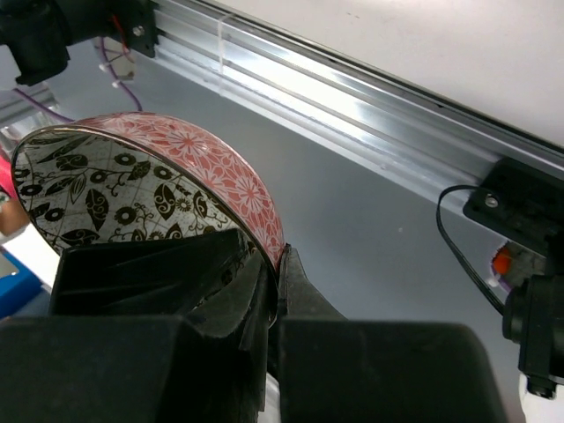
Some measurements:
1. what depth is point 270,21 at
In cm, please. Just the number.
33.4
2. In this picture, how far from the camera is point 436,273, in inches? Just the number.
16.1
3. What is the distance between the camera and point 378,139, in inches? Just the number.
13.6
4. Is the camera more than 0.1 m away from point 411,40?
Yes.
